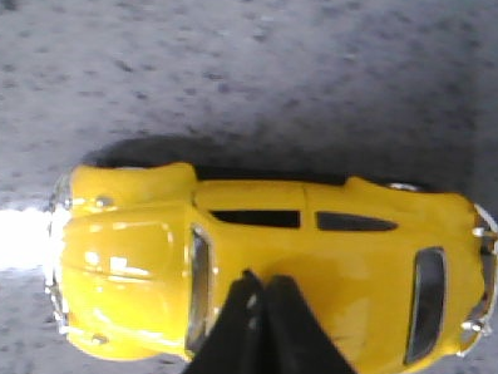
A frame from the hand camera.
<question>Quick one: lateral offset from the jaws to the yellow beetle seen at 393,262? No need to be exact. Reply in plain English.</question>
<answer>Maybe 26 millimetres right.</answer>
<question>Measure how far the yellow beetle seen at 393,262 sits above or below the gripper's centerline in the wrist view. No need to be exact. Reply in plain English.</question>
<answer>Around 4 millimetres up, I think.</answer>
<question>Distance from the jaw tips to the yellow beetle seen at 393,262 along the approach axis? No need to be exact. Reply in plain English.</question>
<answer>16 millimetres ahead.</answer>
